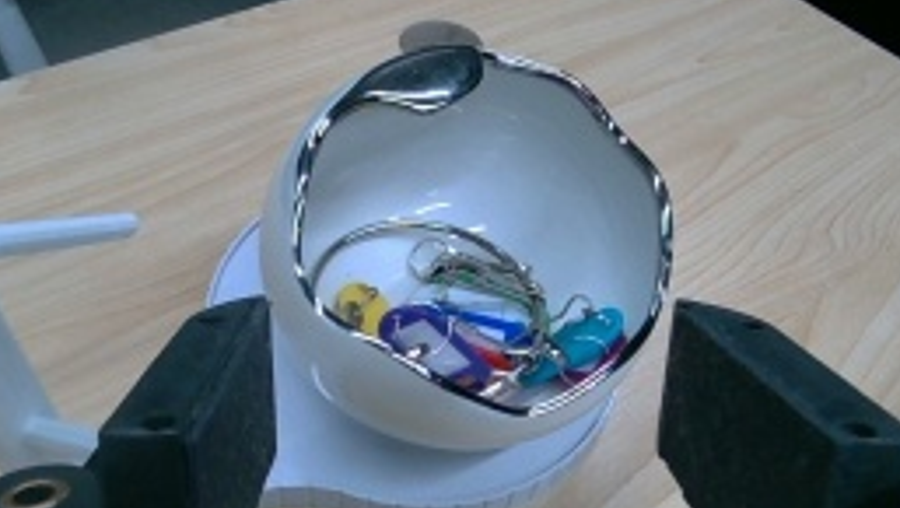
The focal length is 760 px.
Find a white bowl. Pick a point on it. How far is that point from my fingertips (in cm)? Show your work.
Where the fingertips would meet: at (461, 362), depth: about 11.4 cm
White bowl: at (464, 141), depth: about 28.6 cm
Forward = object depth - fingertip depth = 28.6 - 11.4 = 17.2 cm
Right of the fingertips: about 1.6 cm
Down from the fingertips: about -7.2 cm
Straight-line distance = sqrt(forward^2 + right^2 + down^2) = sqrt(17.2^2 + 1.6^2 + (-7.2)^2) = 18.7 cm
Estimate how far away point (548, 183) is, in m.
0.290
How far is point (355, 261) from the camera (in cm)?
30.1
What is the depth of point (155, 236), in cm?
34.0
